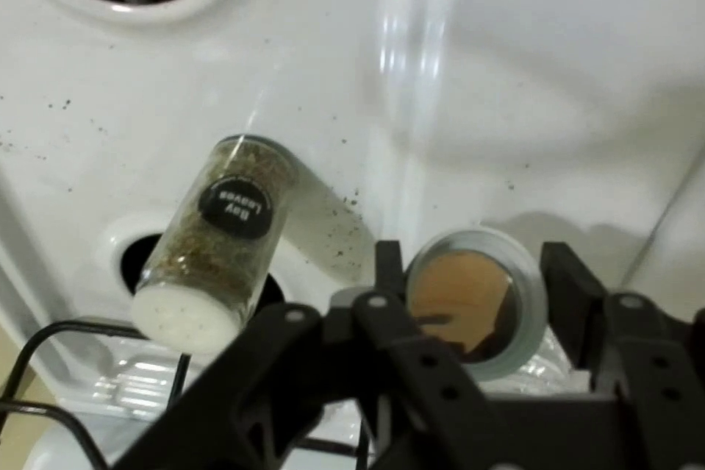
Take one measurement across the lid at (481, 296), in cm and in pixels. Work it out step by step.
Actual size ~ 4.6 cm
Opposite edges: (426, 245), (538, 349)
Size in pixels = sqrt((538 - 426)**2 + (349 - 245)**2) = 153 px
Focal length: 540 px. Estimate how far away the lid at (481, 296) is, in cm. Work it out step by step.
Depth = focal length * actual size / size in pixels = 540 * 4.6 / 153 = 16.2 cm
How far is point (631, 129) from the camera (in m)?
0.198
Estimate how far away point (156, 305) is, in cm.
18.4
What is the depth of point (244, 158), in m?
0.226
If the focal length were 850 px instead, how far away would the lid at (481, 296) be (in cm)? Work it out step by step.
Depth = focal length * actual size / size in pixels = 850 * 4.6 / 153 = 25.6 cm
